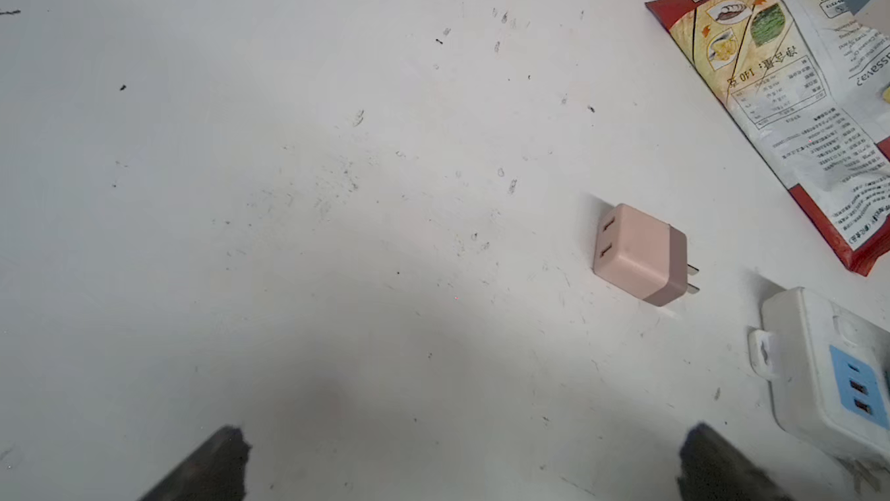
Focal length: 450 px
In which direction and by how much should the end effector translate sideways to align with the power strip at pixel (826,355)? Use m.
Right by 0.209 m.
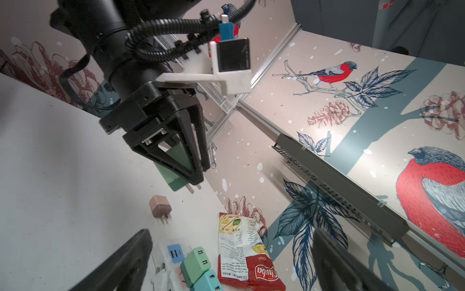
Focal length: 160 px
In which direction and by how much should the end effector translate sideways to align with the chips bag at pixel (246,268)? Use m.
Right by 0.041 m.
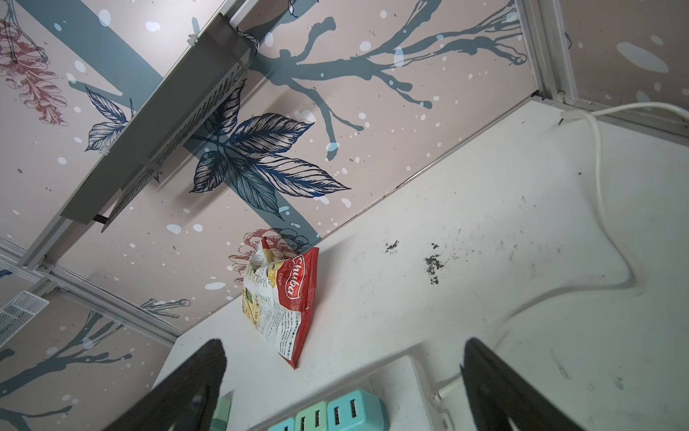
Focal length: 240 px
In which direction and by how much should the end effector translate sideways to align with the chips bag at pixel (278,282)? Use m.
Left by 0.112 m.
